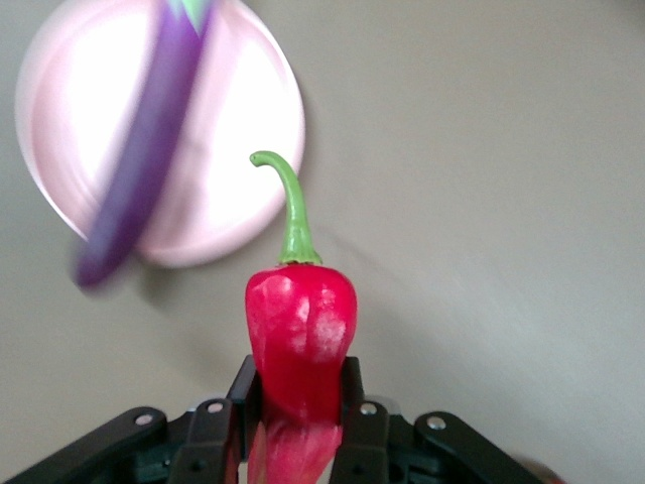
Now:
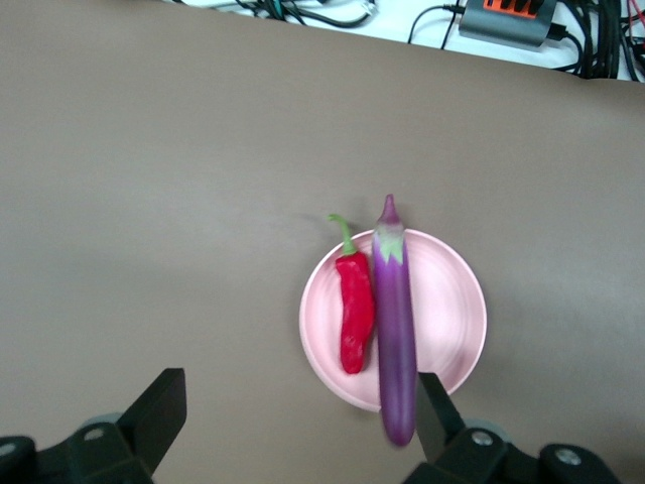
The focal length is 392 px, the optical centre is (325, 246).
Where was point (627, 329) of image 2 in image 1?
[474, 267]
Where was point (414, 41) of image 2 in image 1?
out of view
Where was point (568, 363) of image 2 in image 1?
[383, 284]
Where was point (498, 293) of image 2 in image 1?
[331, 157]
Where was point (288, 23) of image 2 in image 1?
out of view
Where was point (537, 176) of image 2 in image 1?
[448, 21]
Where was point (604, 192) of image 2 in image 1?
[522, 78]
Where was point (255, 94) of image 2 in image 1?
out of view
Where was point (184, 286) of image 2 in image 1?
out of view
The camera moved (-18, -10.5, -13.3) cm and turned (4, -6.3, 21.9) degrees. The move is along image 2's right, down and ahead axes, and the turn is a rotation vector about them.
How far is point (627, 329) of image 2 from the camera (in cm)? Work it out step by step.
In image 1: (474, 267)
Lens distortion: small
With the camera's turn undone = (474, 267) rotated by (-4, 6.3, -21.9) degrees = (527, 227)
Shift in y = 227 - 329 = -102 px
Pixels from centre = 227 - 246 = -19 px
Depth = (focal length × move down - pixels from centre × move ahead) / shift = (392 × (-10.5) - (-19) × (-13.3)) / (-102) = (-4116 - 252.7) / (-102) = -4368.7 / (-102) = 42.8 cm
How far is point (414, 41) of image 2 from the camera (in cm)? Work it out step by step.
In image 1: out of view, so can't triangulate
Depth by eye ≈ 47.4 cm
